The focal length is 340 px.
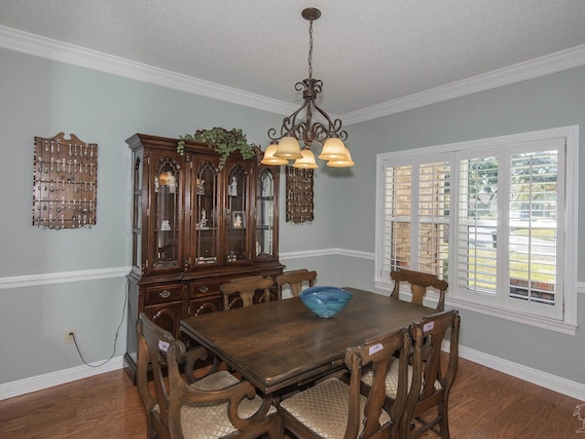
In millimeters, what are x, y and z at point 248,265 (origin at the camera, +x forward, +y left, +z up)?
(3613, 463, -487)

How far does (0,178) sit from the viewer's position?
9.06 ft

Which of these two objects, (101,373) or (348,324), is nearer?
(348,324)

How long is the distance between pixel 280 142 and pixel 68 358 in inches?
105

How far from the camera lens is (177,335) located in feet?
10.2

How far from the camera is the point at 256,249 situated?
3.74m

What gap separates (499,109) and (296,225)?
2612 mm

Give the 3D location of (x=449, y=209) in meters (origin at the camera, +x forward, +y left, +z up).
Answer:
(3.59, -1.68, 0.11)

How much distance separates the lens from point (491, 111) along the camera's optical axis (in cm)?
331

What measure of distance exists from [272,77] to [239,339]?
8.76 feet

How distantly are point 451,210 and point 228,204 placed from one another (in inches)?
92.3

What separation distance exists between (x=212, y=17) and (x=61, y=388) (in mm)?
3195

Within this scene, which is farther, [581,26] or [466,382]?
[466,382]

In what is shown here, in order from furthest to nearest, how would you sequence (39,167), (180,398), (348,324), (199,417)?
(39,167), (348,324), (199,417), (180,398)

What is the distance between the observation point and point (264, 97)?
13.5 feet

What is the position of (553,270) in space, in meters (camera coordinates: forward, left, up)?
(2.88, -2.26, -0.44)

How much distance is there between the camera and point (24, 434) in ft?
7.65

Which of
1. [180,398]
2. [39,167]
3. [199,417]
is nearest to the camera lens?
[180,398]

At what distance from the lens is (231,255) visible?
3.57m

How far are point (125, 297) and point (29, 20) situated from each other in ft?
7.73

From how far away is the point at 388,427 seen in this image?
5.57ft

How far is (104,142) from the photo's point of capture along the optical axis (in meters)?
3.18
